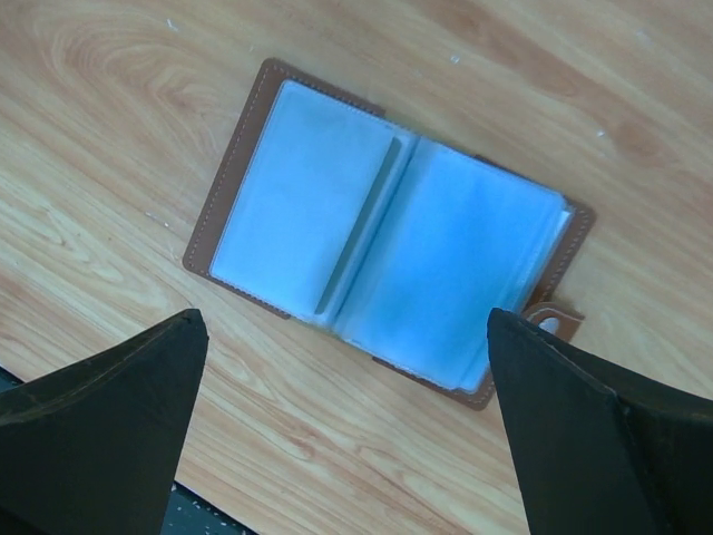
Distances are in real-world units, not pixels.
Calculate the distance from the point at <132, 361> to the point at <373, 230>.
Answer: 5.0 inches.
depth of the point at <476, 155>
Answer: 8.2 inches.
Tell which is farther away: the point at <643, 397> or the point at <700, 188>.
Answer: The point at <700, 188>.
